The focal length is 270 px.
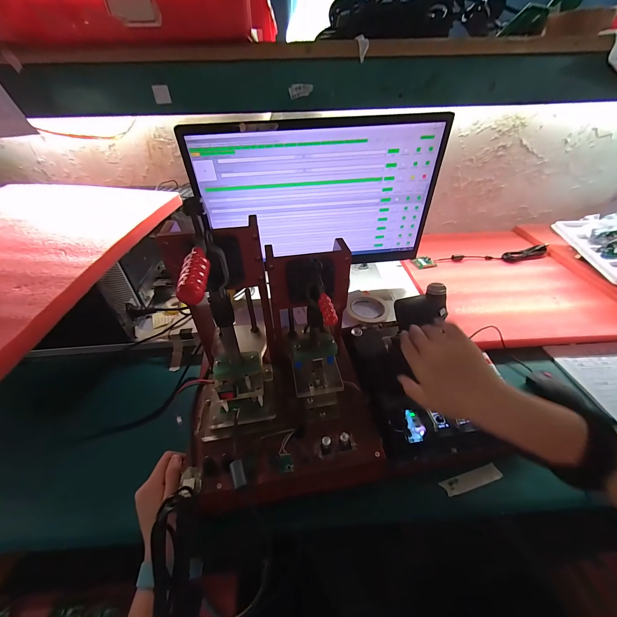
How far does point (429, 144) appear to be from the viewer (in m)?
0.516

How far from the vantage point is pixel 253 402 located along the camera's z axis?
378 millimetres

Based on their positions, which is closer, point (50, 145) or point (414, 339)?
point (414, 339)

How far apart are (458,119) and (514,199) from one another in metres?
0.327

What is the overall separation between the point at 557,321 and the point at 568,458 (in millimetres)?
451

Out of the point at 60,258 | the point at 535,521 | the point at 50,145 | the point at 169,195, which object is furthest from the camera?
the point at 50,145

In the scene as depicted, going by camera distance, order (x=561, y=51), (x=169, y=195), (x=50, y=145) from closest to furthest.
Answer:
(x=561, y=51) < (x=169, y=195) < (x=50, y=145)

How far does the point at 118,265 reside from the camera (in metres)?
0.544

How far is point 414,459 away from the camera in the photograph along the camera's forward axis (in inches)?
15.25

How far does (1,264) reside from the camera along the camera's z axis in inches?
16.67

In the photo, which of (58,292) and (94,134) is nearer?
(58,292)

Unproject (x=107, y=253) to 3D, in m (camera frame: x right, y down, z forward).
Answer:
(-0.336, -0.092, 0.454)

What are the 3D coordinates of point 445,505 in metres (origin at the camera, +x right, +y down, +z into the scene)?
(0.301, 0.433, 0.595)

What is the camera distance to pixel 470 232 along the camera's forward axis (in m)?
0.913

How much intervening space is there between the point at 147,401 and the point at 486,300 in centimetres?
75.1

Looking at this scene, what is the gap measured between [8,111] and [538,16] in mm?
705

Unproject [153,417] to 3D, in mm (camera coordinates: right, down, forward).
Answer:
(-280, 196, 490)

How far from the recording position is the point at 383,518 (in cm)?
63.6

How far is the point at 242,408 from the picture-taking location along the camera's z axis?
0.373 meters

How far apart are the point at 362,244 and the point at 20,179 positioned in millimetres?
968

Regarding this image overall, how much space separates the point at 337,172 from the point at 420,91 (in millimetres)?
201

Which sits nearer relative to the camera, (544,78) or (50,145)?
(544,78)

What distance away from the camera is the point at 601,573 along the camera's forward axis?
415 millimetres
